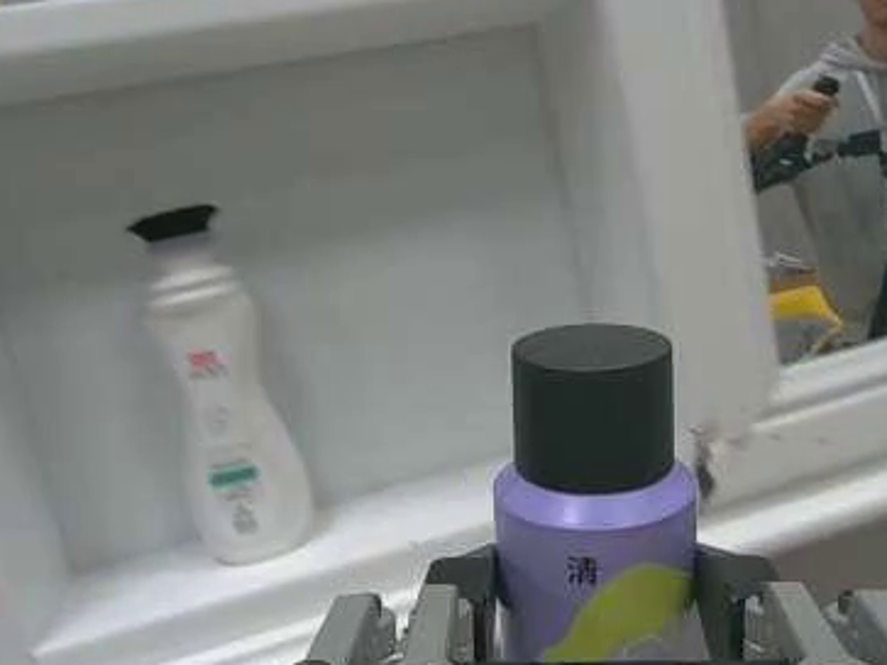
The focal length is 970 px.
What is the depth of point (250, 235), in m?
0.44
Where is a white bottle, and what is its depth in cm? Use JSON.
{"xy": [248, 490], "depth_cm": 39.0}
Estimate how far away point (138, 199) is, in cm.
41.9
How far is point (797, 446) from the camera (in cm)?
40.3
